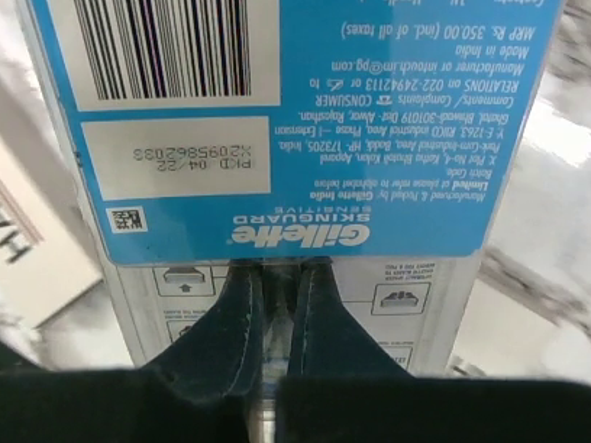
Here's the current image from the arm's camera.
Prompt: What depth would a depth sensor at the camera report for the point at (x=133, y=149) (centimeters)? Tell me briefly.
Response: Close to 10.3 centimeters.

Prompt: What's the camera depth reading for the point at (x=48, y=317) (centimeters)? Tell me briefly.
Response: Around 31.4 centimeters.

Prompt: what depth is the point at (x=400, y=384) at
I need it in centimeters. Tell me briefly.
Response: I'd say 3.4 centimeters.

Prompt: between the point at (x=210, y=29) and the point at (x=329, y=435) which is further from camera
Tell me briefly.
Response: The point at (x=210, y=29) is farther.

